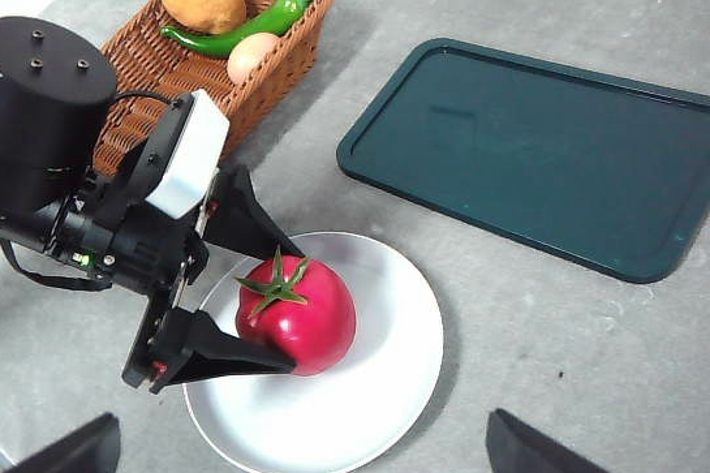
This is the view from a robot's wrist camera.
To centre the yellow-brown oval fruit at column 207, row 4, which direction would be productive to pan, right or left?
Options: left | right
left
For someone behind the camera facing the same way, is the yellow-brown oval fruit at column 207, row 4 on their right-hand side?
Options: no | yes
no
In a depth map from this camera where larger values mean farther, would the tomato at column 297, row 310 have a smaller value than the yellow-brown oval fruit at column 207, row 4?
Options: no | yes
yes
